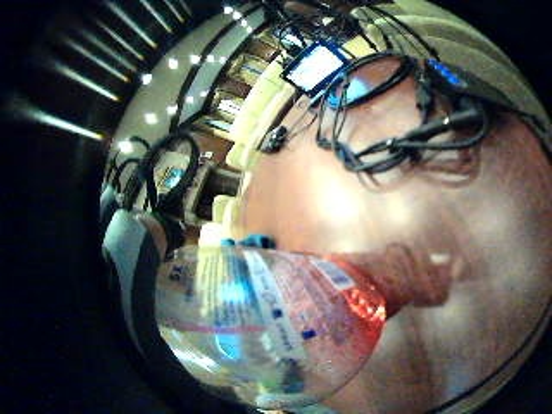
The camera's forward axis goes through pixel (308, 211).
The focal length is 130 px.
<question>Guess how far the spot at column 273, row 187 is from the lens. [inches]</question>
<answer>11.3 in, roughly.</answer>
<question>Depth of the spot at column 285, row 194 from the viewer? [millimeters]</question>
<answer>That's 236 mm.</answer>
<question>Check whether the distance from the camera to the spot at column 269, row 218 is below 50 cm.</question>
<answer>Yes</answer>
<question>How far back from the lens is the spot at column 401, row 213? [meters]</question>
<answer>Roughly 0.089 m from the viewpoint.</answer>
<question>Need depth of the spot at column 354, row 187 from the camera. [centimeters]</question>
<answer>It's 12.9 cm away.</answer>
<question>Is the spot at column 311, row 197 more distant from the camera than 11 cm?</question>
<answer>Yes</answer>
